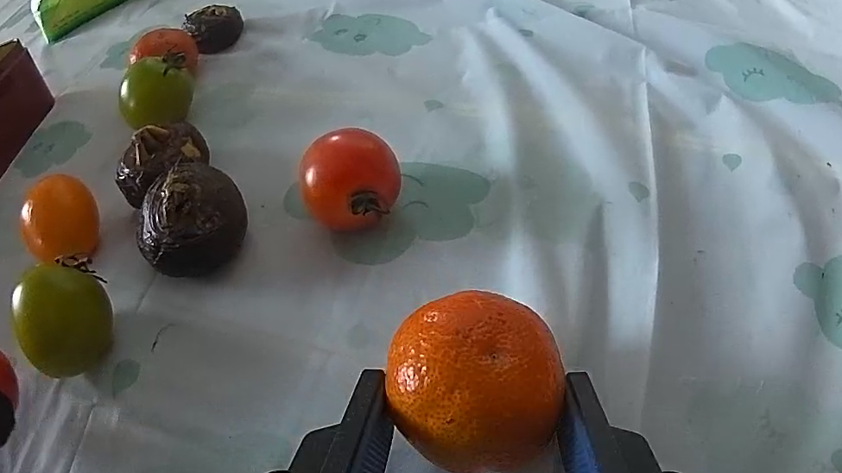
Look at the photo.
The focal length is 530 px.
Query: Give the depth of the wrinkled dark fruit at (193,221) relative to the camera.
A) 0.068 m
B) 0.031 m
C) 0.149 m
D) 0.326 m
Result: C
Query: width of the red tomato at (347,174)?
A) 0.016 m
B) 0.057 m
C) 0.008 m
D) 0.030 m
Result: D
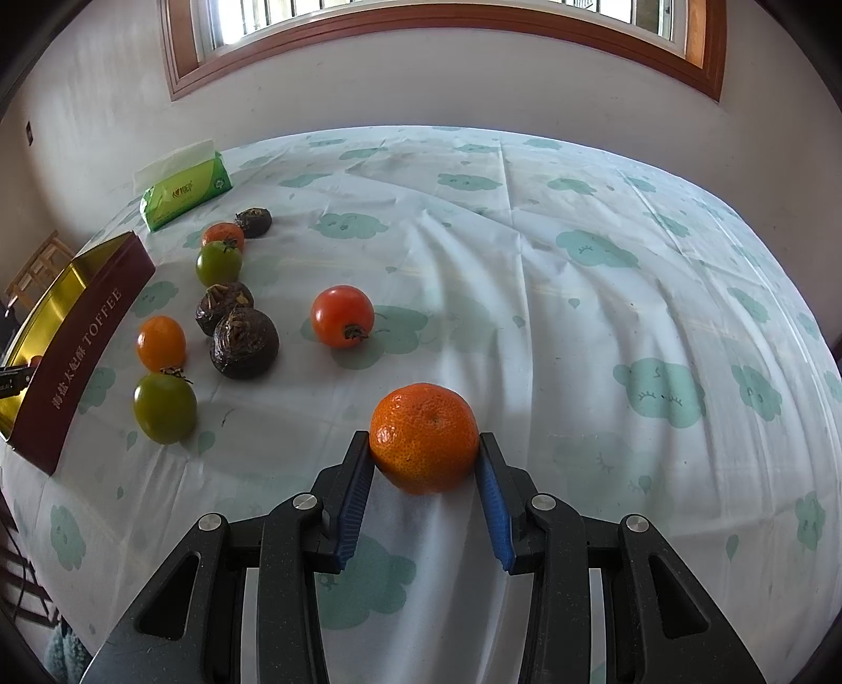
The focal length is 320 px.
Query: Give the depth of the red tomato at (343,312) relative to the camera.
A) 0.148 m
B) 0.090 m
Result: A
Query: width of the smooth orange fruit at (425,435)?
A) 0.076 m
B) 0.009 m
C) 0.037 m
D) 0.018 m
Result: C
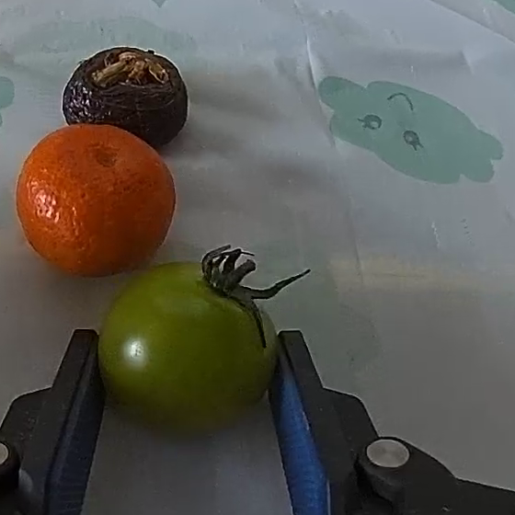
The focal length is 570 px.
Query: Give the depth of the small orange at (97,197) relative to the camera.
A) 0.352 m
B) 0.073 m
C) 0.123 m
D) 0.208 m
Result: C
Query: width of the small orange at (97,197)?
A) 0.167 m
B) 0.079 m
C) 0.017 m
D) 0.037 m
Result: D
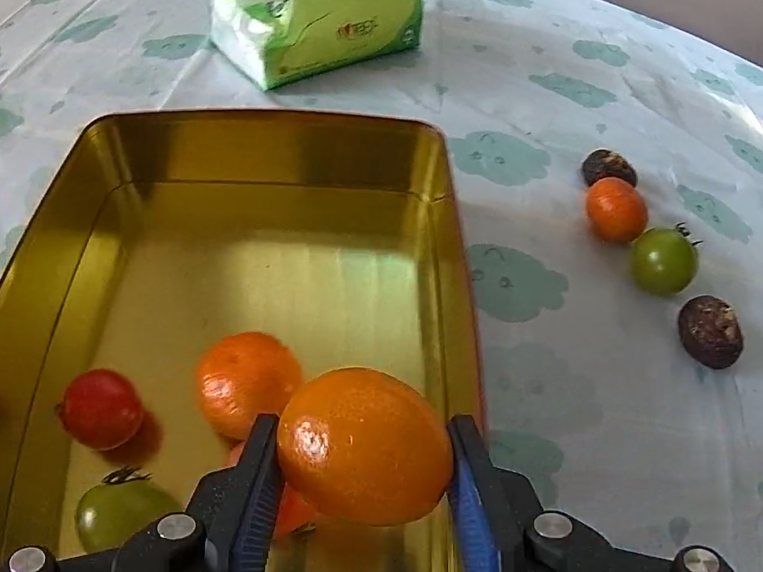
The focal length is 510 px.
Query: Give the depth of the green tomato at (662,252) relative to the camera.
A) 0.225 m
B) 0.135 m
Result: A
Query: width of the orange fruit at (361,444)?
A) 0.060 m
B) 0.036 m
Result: B
